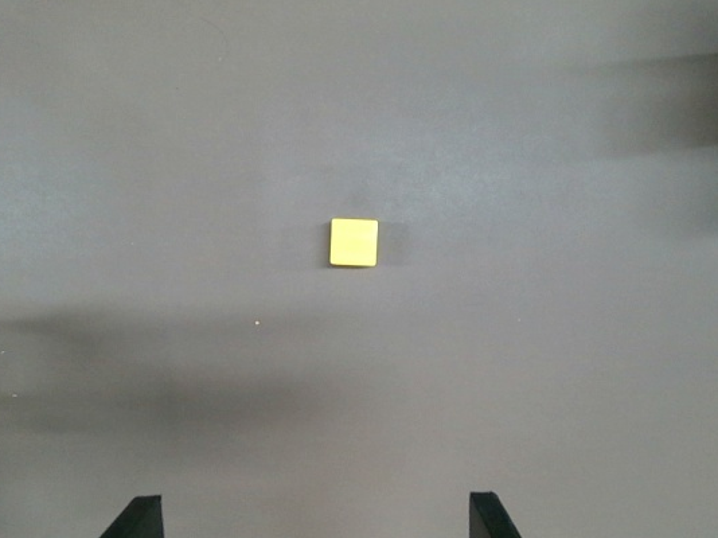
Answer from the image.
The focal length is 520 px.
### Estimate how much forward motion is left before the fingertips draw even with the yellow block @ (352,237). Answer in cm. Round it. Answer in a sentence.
In the pointing direction, the distance still to close between the jaws and the yellow block @ (352,237) is 41 cm.

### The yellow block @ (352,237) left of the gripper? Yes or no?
No.

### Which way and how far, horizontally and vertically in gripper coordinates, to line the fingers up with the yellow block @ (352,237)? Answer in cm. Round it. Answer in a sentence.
To line the gripper up with the yellow block @ (352,237) in its own frame, it should move 2 cm to the right and 10 cm up.

